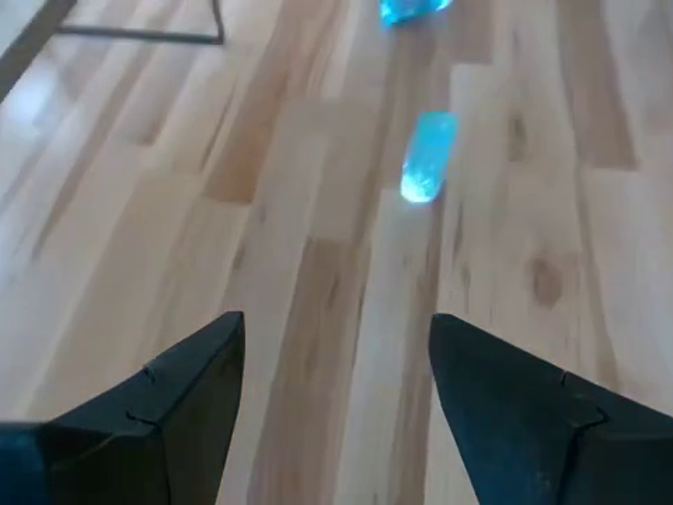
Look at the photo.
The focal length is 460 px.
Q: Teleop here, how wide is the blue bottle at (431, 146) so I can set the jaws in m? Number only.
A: 0.026
